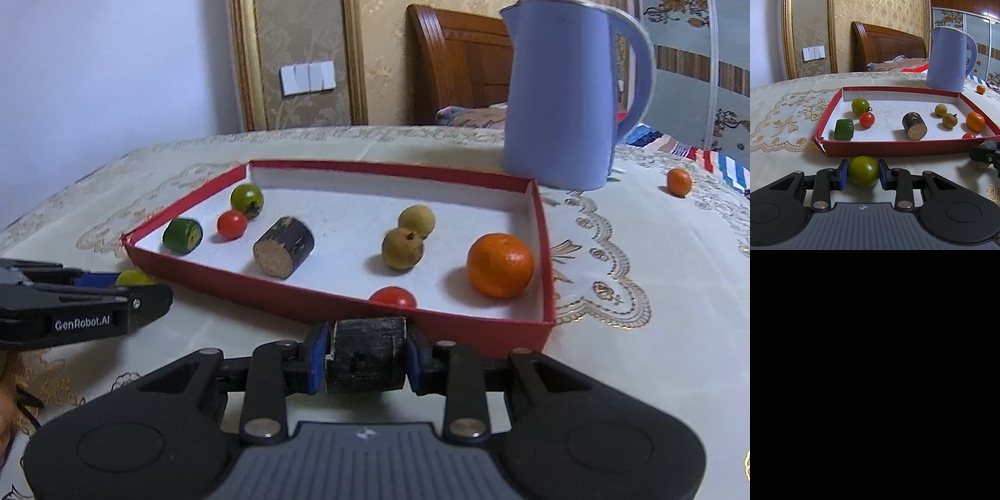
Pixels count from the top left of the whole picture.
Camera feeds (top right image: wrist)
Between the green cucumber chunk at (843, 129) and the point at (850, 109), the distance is 0.105 metres.
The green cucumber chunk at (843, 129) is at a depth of 0.207 metres.
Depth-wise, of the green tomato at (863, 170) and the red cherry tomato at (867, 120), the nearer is the green tomato.
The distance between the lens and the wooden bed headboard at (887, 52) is 1.407 metres.
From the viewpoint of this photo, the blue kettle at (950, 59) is 0.400 metres away.
